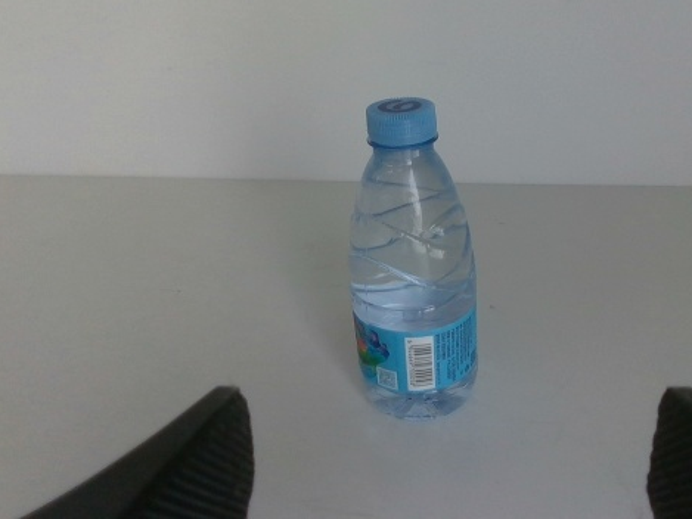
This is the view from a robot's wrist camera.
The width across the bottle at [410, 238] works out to 6 centimetres.
